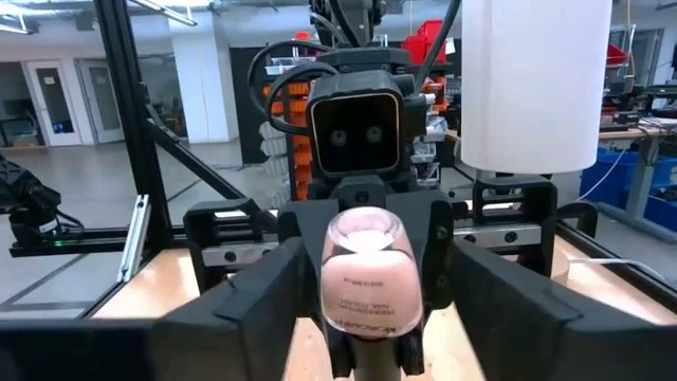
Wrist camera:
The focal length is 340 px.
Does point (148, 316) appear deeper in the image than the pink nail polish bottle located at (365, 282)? yes
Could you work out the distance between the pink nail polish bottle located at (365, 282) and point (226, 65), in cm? distance from the pink nail polish bottle located at (365, 282) to point (226, 65) is roughly 533.9cm
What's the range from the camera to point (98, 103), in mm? Relative to the camera, point (98, 103) sits at a depth of 4784mm.
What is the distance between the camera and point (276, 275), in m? Point (276, 275) has a depth from the camera of 0.076m.
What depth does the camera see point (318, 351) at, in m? In this image, the depth of point (318, 351) is roughly 0.365m.
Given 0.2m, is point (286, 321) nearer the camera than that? yes
